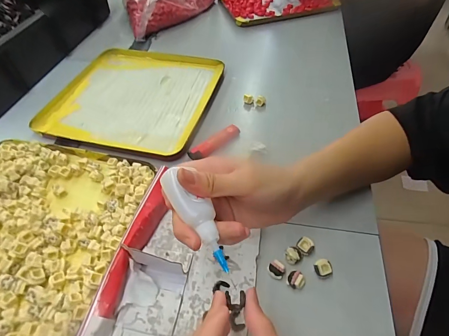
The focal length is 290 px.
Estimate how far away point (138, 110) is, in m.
0.470
